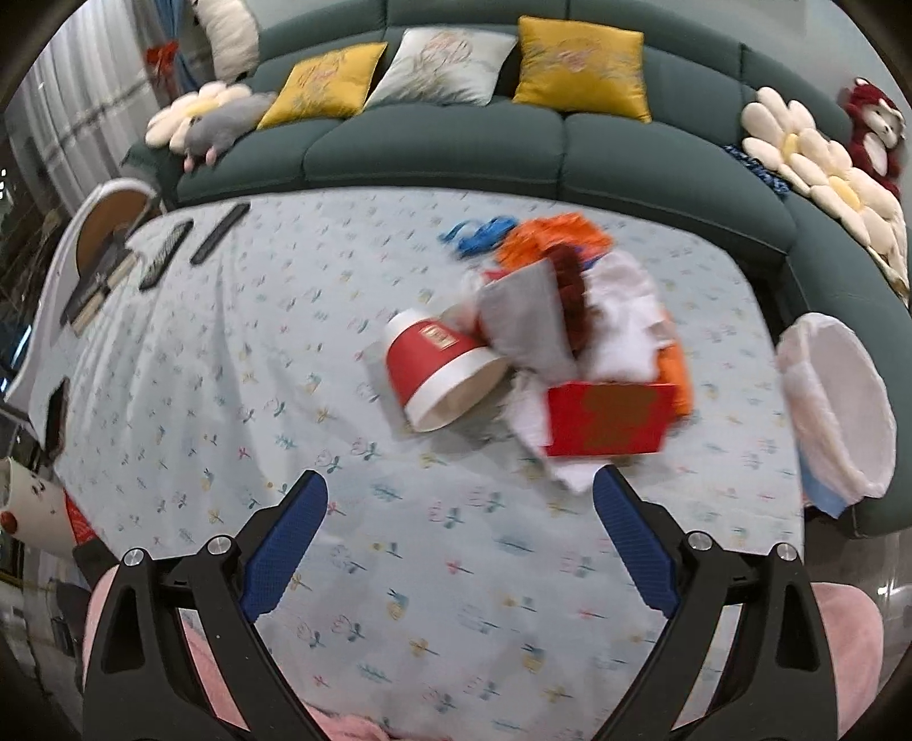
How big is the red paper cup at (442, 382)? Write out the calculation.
Physical size ≈ 8.2 cm
Endpoints: (386, 345), (475, 404)
Apparent size = √((475 - 386)² + (404 - 345)²) = 107 px
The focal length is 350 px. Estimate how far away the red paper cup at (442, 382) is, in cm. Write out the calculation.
Distance = focal length · physical size / apparent size = 350 · 8.2 / 107 = 26.8 cm
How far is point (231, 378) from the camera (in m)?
0.30
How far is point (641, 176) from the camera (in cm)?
64.4
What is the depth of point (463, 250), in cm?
36.6
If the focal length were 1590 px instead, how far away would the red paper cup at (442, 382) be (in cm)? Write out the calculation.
Distance = focal length · physical size / apparent size = 1590 · 8.2 / 107 = 121.9 cm
